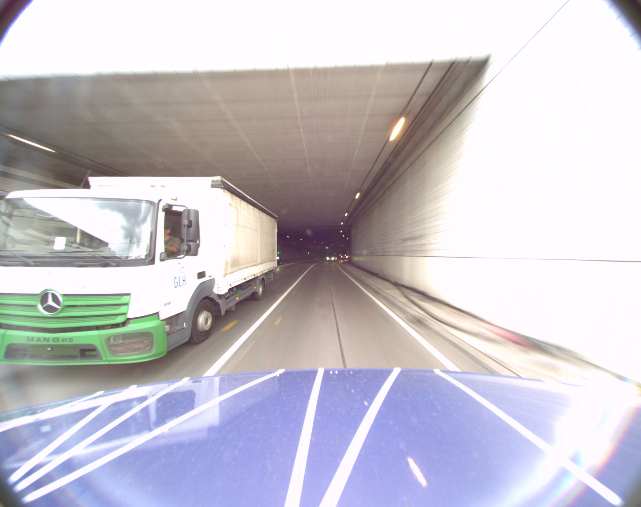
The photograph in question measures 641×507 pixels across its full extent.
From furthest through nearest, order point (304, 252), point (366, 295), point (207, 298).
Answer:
point (304, 252), point (366, 295), point (207, 298)

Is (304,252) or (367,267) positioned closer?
(367,267)

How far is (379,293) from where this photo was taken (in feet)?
28.7

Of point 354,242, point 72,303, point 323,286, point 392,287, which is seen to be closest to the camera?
point 72,303

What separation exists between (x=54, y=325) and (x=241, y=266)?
3.06 meters

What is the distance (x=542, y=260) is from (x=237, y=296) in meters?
6.34

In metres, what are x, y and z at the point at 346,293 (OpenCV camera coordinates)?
(0.97, 1.49, 9.00)

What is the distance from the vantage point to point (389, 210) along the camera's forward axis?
11.4 metres

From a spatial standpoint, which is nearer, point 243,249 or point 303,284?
point 243,249

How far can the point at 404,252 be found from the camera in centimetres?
914

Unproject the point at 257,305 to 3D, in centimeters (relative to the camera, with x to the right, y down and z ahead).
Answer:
(-206, 160, 725)

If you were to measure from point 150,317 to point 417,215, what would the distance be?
7.77m

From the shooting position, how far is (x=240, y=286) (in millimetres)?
5526

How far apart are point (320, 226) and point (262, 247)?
25.0 meters

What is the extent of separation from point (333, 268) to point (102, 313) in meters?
20.0

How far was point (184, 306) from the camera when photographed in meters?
3.45

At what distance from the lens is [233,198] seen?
15.5 ft

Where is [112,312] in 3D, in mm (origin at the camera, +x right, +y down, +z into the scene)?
(-2509, 678, 2700)

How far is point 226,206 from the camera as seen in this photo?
15.1ft

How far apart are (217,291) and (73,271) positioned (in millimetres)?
2101

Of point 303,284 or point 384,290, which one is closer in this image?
point 384,290

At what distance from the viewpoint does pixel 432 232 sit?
6779mm

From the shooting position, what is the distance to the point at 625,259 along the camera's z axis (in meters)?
2.40
